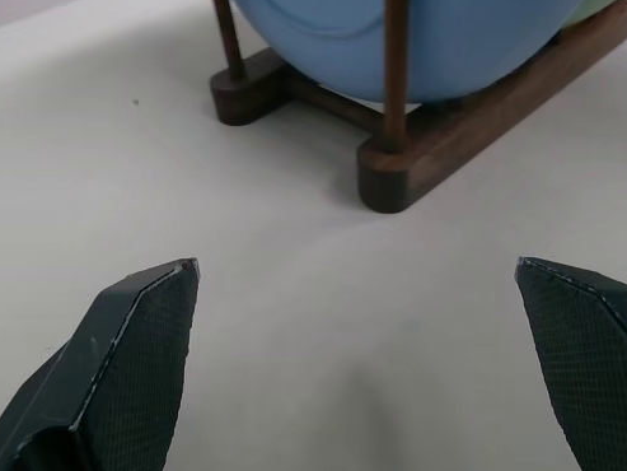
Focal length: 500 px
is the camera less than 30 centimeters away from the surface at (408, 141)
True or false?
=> true
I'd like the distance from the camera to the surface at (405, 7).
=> around 13.9 centimeters
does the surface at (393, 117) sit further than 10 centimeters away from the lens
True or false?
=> true
